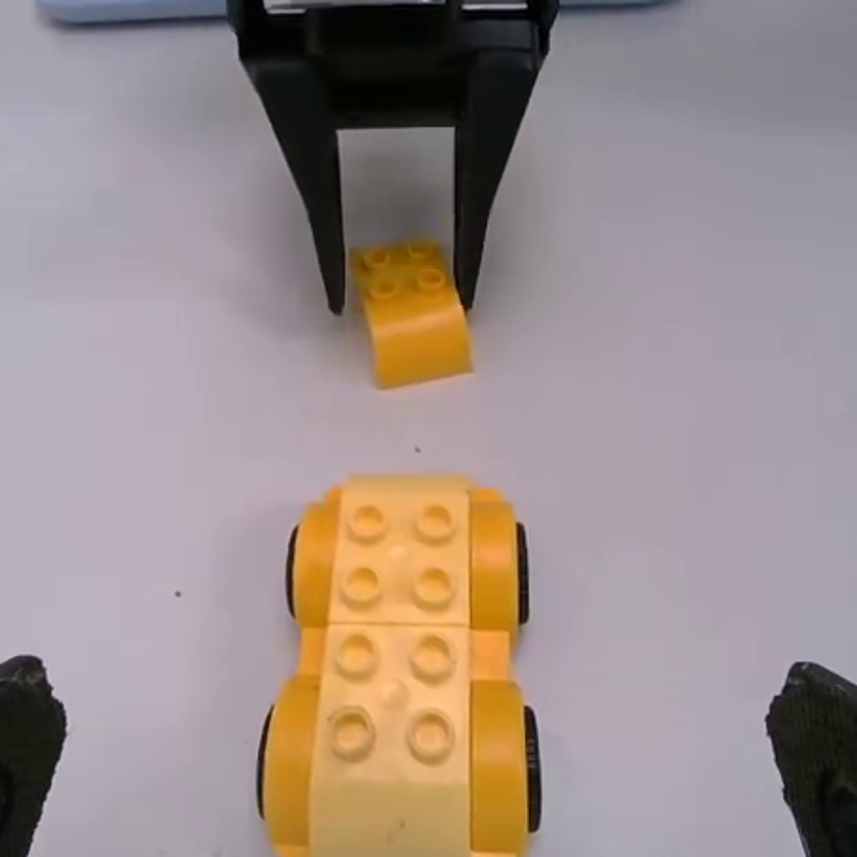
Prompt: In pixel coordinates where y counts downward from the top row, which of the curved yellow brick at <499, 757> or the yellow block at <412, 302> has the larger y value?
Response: the curved yellow brick

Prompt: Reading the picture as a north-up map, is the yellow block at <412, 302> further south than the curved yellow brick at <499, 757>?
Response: no

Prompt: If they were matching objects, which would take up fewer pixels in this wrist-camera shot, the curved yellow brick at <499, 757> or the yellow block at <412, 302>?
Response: the yellow block

